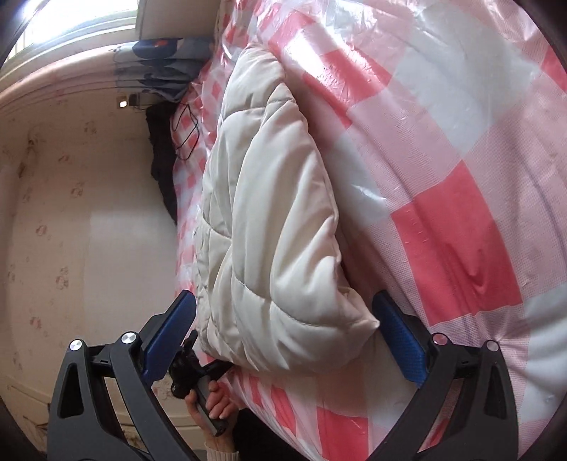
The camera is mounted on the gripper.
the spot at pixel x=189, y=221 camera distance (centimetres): 75
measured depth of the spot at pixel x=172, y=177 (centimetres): 92
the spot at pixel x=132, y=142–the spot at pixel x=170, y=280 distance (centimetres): 100
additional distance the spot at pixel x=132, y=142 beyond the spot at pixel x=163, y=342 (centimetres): 109
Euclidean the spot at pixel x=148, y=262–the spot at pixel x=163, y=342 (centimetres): 109
